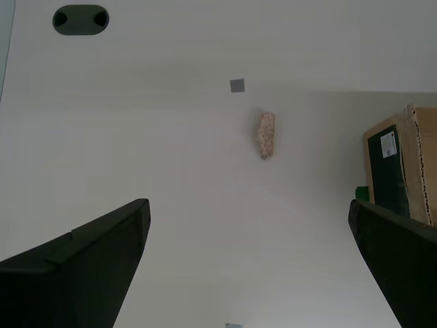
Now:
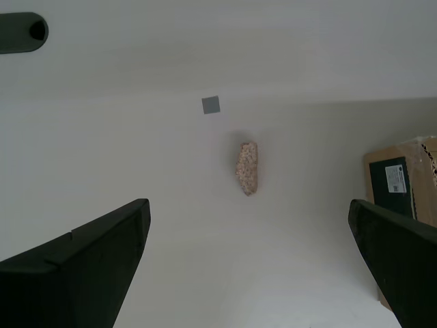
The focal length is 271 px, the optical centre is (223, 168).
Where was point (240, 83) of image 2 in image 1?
[262, 70]
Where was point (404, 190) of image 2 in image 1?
[395, 152]
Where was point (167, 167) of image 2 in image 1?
[197, 132]
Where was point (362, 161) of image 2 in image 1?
[362, 139]
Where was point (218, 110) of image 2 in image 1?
[243, 90]
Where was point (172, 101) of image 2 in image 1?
[205, 80]
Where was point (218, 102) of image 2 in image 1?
[243, 84]
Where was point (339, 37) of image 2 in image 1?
[345, 39]
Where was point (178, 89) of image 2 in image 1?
[211, 71]
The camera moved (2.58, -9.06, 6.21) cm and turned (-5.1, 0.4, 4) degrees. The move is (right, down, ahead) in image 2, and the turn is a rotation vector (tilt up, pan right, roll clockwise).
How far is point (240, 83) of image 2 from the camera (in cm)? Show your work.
Same point in image 1: (262, 70)
Lens distortion: small
Without the rotation = (262, 70) rotated by (5.1, -0.4, -4) degrees = (253, 39)
Disparity in y = 39 - 83 = -44 px
Pixels from centre = 39 - 168 = -129 px
Depth = (focal length * move down - pixels from centre * move ahead) / disparity = (271 * (-9.06) - (-129) * 6.21) / (-44) = (-2455.26 - (-801.09)) / (-44) = -1654.17 / (-44) = 37.6 cm
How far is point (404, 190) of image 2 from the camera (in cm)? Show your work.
Same point in image 1: (395, 152)
Lens distortion: small
Without the rotation = (395, 152) rotated by (5.1, -0.4, -4) degrees = (392, 116)
Disparity in y = 116 - 190 = -74 px
Pixels from centre = 116 - 168 = -52 px
Depth = (focal length * move down - pixels from centre * move ahead) / disparity = (271 * (-9.06) - (-52) * 6.21) / (-74) = (-2455.26 - (-322.92)) / (-74) = -2132.34 / (-74) = 28.8 cm
